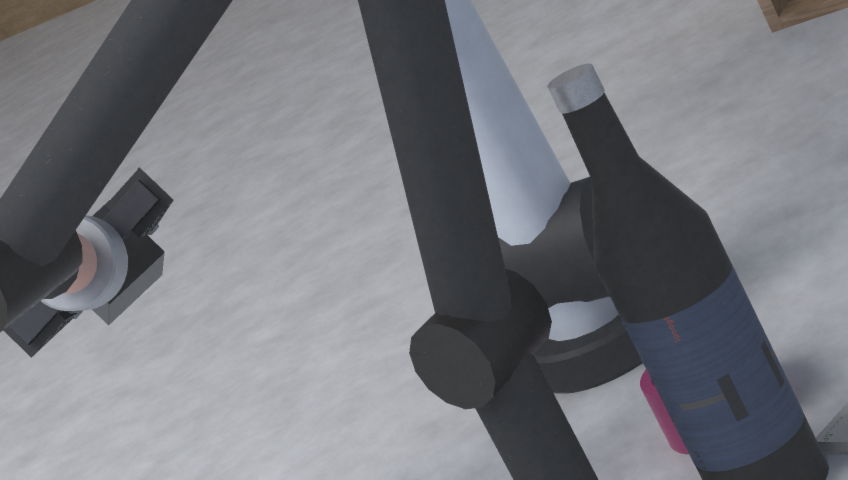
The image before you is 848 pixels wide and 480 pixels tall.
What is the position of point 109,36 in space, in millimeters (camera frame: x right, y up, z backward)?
(-175, 113, -1167)

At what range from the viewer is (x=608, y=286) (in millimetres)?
1275

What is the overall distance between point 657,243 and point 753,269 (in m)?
0.45

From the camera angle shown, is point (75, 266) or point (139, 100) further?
point (75, 266)

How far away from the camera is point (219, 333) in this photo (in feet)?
7.26

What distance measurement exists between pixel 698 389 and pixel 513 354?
0.12m

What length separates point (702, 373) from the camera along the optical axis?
1.27 m

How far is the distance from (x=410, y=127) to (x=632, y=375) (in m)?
0.48

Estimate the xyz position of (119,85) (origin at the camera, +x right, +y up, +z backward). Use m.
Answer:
(-0.169, 0.086, -1.162)

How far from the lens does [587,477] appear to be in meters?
1.29

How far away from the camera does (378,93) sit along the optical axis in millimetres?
2874

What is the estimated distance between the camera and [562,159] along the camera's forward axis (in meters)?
2.19

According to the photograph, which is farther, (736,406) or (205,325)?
(205,325)

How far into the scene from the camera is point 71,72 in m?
4.43

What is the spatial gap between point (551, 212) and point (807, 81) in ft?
1.77

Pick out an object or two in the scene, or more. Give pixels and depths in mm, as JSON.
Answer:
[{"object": "bottle", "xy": [685, 306], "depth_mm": 1255}]

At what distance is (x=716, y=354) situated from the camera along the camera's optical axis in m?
1.26
